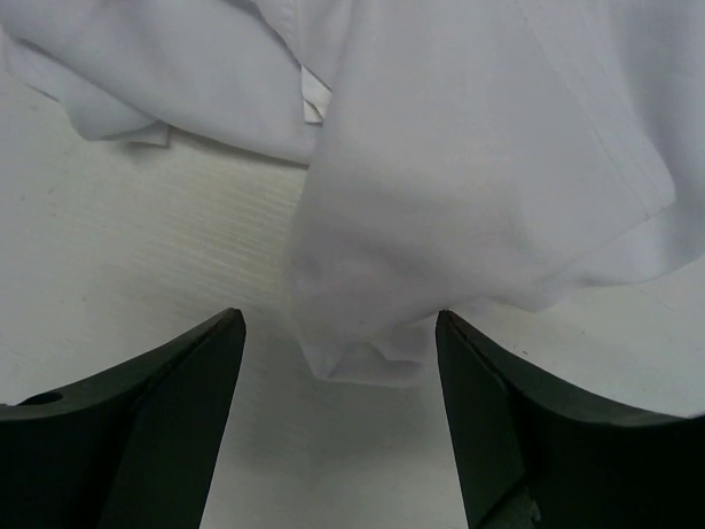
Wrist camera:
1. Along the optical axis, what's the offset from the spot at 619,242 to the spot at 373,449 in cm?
4.1cm behind.
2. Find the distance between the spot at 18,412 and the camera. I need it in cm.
6.2cm or so.
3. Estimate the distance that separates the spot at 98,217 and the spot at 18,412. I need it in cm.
Around 13.1cm.
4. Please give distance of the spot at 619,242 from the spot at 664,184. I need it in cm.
The distance is about 2.3cm.
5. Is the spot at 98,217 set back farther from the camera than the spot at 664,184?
yes
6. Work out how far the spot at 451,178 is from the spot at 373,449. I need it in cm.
12.5cm or so.
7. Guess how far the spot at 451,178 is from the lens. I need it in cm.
The spot at 451,178 sits about 13.9cm away.
